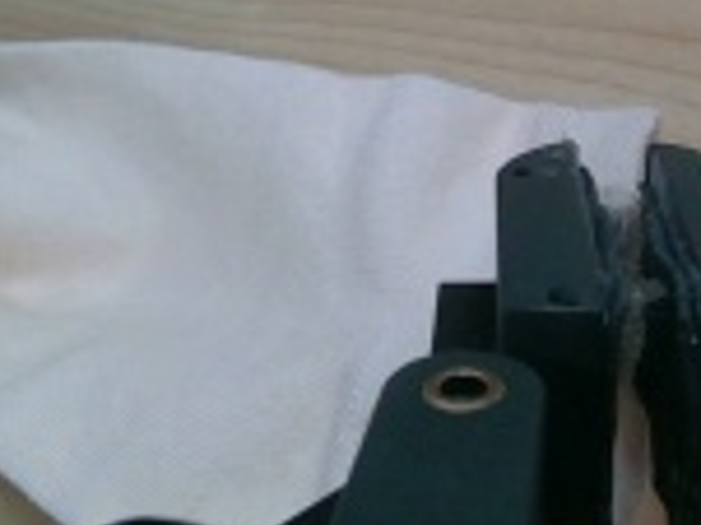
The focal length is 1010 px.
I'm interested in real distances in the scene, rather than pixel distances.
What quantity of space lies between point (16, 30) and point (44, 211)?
135 millimetres

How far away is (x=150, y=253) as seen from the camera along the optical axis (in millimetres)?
190

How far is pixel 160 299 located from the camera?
0.612ft

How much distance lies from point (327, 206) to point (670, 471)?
9.7 centimetres

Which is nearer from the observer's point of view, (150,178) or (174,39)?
(150,178)

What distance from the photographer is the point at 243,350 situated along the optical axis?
173 mm

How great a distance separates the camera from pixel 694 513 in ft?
0.256

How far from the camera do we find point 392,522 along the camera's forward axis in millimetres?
62

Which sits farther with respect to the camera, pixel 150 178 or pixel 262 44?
pixel 262 44

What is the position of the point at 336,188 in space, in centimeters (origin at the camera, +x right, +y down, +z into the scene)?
(-0.2, -1.3, 17.1)

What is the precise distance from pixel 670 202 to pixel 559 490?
0.113 feet

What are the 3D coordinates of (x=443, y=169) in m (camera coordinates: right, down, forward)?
(0.015, -0.015, 0.161)

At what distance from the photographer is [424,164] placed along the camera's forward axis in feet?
0.535

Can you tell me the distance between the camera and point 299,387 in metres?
0.163

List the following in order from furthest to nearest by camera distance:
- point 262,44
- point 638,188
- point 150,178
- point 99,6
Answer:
point 99,6
point 262,44
point 150,178
point 638,188

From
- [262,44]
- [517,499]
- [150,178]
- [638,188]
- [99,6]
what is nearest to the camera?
[517,499]

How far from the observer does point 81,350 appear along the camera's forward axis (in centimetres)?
18.9

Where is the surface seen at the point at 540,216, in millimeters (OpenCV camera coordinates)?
(18, -4, 92)

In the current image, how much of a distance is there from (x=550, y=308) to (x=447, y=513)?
0.022 meters

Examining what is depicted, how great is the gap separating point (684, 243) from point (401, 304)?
2.79 inches

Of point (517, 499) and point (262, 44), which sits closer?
point (517, 499)

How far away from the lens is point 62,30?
0.987 feet
